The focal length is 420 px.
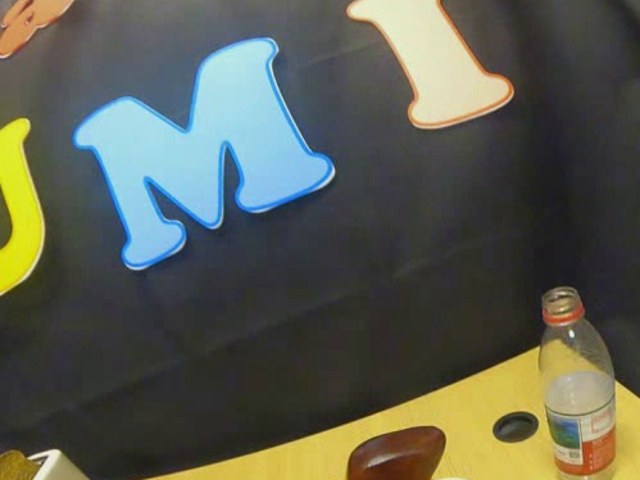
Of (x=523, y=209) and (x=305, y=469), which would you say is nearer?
(x=305, y=469)

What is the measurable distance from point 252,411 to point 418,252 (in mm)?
391

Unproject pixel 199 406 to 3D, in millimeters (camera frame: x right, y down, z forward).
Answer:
(-209, 302, 615)

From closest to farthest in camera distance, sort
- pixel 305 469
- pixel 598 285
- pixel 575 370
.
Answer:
pixel 575 370
pixel 305 469
pixel 598 285

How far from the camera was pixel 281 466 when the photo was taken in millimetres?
482

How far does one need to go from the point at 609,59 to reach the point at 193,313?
807 mm

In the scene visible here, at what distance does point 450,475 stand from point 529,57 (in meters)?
0.686

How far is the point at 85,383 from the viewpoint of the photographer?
61.3cm

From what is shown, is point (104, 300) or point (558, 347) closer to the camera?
point (558, 347)

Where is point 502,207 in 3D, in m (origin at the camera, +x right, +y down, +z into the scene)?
(0.267, -0.063, 0.572)

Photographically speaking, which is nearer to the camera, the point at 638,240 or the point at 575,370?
the point at 575,370

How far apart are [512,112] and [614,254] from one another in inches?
11.84

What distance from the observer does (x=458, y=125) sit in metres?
0.568

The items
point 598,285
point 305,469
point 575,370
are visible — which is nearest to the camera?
point 575,370

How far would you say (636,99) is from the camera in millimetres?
473

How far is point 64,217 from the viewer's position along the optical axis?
1.960ft

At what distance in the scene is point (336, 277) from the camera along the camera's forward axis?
1.943ft

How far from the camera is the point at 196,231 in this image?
1.963ft

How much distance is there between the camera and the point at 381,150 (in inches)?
22.82

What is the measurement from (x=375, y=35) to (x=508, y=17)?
0.756ft

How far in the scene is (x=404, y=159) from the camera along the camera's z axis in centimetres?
57.8

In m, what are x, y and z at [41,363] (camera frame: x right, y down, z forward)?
(-0.531, 0.227, 0.608)

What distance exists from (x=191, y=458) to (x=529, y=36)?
101.0 centimetres
